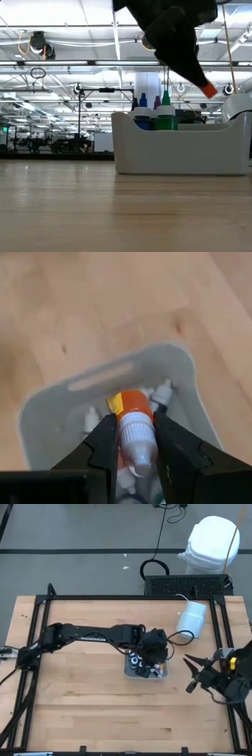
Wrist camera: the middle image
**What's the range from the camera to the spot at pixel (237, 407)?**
0.230 m.

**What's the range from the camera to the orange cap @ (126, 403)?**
0.105 m.

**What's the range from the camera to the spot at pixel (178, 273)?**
0.270 m.

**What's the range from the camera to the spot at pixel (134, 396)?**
0.109 m.

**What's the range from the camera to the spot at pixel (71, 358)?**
0.261 m.

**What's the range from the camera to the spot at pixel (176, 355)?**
0.247 m.

